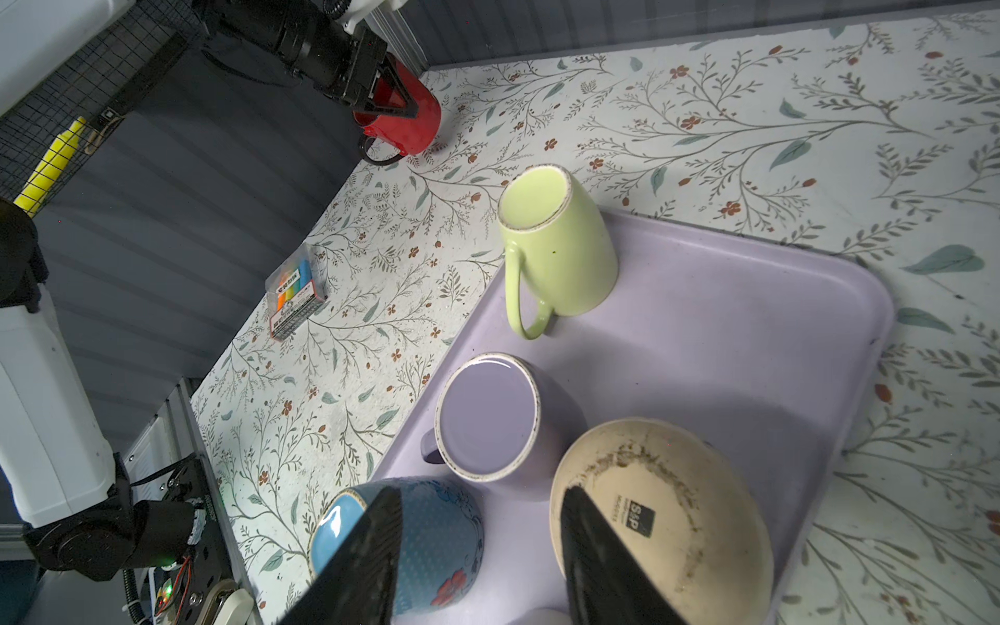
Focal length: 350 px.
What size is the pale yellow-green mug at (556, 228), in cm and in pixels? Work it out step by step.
Real size ~ 11.7 cm
Edge pixels: (551, 165), (565, 316)
Apparent size = sqrt((565 - 551)**2 + (316 - 165)**2) = 152 px
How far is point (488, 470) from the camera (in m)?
0.199
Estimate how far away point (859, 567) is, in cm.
17.6
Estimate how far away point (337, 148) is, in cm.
70.2
